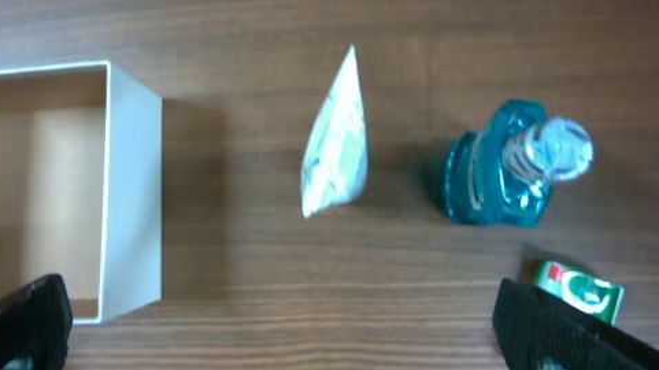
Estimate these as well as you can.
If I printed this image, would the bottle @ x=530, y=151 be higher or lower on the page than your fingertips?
higher
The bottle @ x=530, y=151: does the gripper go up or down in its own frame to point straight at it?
down
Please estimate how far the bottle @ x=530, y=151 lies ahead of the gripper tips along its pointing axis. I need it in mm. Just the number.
124
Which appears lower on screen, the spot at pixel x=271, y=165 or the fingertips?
the fingertips
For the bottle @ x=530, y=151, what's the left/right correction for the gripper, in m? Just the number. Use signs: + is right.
0.116
